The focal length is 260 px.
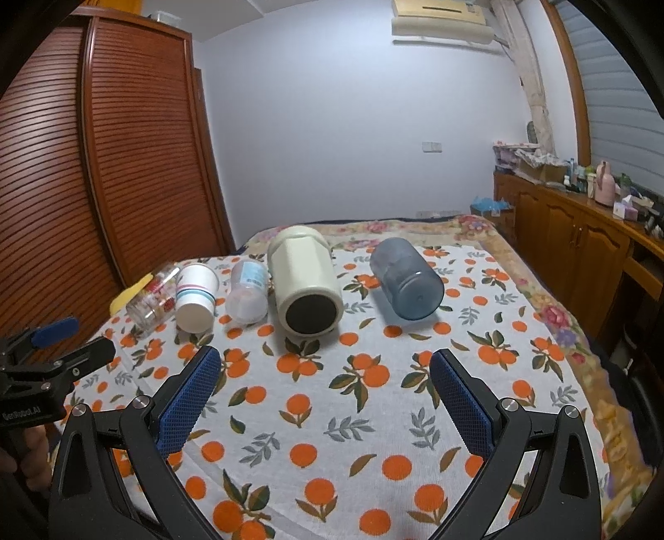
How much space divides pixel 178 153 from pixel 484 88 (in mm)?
2335

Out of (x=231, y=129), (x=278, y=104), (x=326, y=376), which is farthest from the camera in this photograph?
(x=231, y=129)

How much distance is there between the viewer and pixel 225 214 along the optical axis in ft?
7.486

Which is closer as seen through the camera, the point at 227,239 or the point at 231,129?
the point at 227,239

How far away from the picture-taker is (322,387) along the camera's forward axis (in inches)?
8.38

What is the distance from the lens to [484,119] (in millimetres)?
1553

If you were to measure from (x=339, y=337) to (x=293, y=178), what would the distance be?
209.6cm

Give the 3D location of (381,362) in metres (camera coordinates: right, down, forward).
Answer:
(0.053, 0.082, 0.229)

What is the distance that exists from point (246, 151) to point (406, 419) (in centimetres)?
239.2

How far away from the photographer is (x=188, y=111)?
1.000 metres

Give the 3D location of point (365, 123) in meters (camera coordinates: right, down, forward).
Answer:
(0.327, -1.240, 1.797)

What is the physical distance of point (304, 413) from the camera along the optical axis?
18.9 cm

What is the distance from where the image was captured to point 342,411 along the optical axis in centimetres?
18.7

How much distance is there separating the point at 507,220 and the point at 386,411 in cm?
189.0

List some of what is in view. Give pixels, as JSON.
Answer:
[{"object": "glass", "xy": [152, 300]}]

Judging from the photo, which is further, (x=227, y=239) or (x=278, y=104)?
(x=278, y=104)

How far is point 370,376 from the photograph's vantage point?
217 mm

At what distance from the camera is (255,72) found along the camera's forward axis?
166.2cm
